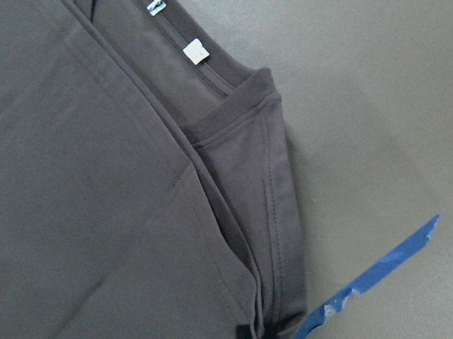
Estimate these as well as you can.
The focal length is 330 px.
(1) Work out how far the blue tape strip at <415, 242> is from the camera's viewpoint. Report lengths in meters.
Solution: around 0.208 m
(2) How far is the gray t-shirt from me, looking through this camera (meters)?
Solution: around 0.241 m
